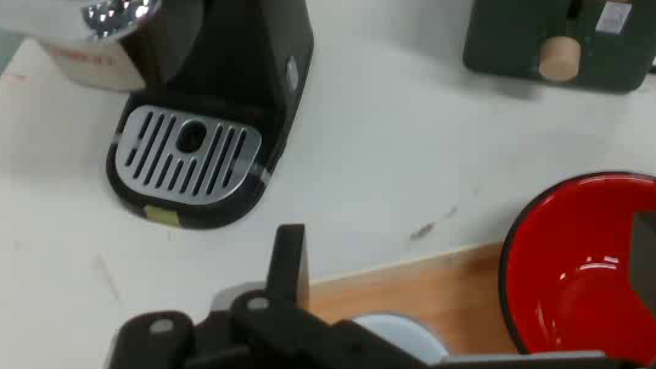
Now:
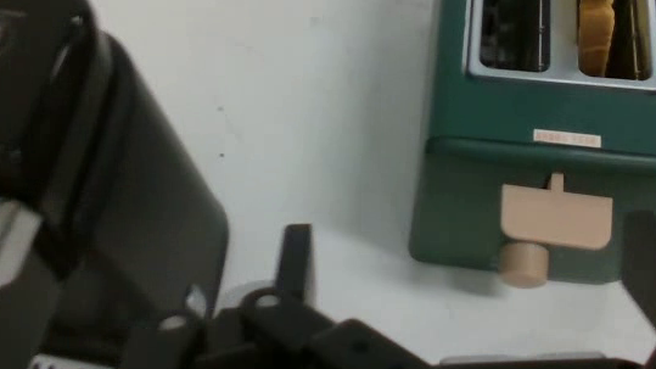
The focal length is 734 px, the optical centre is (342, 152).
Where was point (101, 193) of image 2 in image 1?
out of view
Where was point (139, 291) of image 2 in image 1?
[262, 23]
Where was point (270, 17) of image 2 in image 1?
out of view
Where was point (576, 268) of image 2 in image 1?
[601, 71]
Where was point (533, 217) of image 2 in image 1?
out of view
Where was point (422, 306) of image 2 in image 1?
[471, 103]
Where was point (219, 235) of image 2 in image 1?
[308, 38]
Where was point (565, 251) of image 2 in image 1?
[594, 47]
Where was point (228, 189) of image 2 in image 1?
[311, 12]
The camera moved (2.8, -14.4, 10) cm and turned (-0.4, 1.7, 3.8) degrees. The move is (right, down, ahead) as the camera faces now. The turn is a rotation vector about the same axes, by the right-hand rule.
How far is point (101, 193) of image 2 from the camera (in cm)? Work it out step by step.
Same point in image 1: out of view, so can't triangulate
Estimated depth ~ 29.3 cm
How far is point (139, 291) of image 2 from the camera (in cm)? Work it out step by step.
Same point in image 1: (262, 23)
Lens distortion: small
Corrected for the turn = (262, 23) rotated by (0.4, -1.7, -3.8) degrees = (231, 24)
Disparity in y = 24 - 291 = -267 px
Pixels from centre = 24 - 152 = -128 px
Depth = (focal length * move down - pixels from centre * move ahead) / disparity = (734 * (-14.4) - (-128) * 10) / (-267) = (-10569.6 - (-1280)) / (-267) = -9289.6 / (-267) = 34.8 cm
